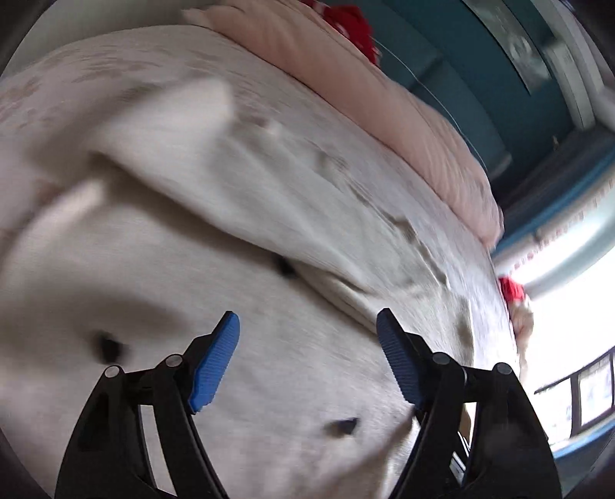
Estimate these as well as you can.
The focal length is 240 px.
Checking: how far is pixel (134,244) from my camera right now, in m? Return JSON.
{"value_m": 0.127}
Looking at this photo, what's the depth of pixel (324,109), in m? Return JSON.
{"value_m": 0.506}
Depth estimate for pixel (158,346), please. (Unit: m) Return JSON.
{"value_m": 0.110}
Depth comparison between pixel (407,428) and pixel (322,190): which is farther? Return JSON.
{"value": "pixel (322,190)"}
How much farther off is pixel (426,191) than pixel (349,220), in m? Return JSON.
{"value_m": 0.426}
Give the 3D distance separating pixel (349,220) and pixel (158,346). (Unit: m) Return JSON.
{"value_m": 0.256}
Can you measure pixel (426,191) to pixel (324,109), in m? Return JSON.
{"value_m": 0.451}
